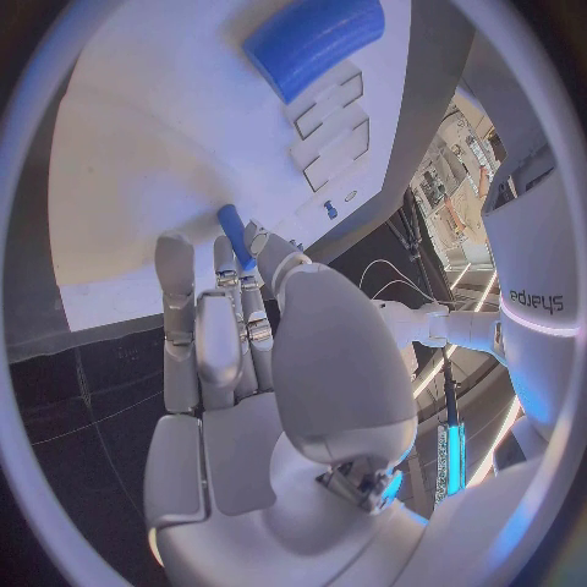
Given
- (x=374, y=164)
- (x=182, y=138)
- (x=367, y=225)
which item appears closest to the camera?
(x=182, y=138)

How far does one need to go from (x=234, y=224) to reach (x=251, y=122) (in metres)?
0.062

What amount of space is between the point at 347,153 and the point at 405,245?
2.319 feet

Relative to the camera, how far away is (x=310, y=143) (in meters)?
0.106

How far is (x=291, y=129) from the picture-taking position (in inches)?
4.00

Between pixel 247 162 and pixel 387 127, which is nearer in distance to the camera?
pixel 247 162

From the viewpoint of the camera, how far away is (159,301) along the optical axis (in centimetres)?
19.4

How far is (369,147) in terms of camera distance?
0.510 ft

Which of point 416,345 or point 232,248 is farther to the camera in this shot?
point 416,345

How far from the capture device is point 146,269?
131mm

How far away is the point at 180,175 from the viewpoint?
0.280 ft

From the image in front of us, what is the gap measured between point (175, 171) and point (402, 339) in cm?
50.7

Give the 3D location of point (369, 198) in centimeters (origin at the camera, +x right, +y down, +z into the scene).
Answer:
(17.6, -16.2, 30.4)

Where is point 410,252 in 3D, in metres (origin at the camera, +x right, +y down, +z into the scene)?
(0.569, -0.152, 0.631)

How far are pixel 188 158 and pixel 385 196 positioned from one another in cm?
43.2

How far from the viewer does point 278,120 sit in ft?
0.297

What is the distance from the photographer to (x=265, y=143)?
0.338 ft
